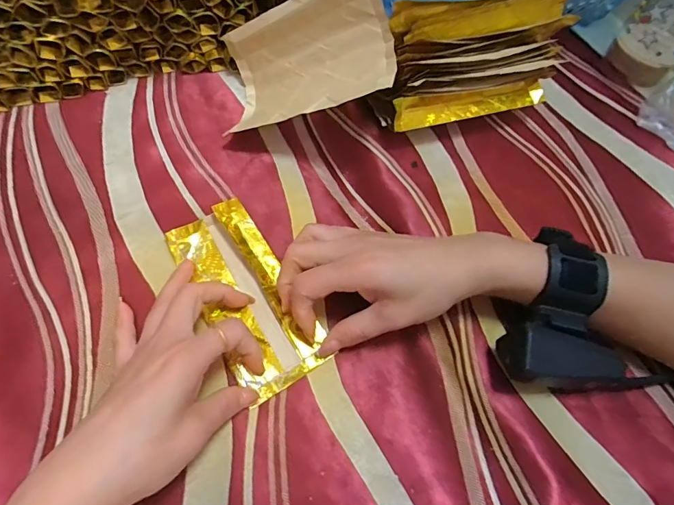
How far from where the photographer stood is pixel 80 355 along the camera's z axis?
11.13 inches

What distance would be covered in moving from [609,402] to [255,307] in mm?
244

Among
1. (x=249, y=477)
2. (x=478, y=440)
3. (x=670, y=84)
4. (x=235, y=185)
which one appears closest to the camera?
(x=249, y=477)

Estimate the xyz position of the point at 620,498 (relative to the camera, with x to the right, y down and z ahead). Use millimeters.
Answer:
(169, 145, 278)

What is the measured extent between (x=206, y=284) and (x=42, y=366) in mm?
118

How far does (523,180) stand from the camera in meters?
0.372

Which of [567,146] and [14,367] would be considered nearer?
[14,367]

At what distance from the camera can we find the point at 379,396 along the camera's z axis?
293 mm

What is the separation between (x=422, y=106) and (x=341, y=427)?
0.842ft

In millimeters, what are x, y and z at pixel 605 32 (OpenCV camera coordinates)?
(293, -244, 449)

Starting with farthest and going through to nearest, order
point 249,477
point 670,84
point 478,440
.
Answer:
1. point 670,84
2. point 478,440
3. point 249,477

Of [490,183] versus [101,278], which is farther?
[490,183]

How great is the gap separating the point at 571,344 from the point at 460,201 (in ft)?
0.440

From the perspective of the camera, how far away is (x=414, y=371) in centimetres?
30.4

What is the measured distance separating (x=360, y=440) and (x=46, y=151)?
1.116 feet

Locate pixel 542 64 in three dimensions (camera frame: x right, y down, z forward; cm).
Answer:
(18.5, -17.2, 37.1)

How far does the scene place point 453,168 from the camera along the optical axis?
0.371m

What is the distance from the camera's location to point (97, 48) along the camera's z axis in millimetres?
342

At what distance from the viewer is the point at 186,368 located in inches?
9.22

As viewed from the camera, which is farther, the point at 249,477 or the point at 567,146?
the point at 567,146

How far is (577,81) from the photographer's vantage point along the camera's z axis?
44.2 cm

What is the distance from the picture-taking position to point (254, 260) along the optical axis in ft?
1.042

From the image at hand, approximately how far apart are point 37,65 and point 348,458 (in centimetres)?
39.2
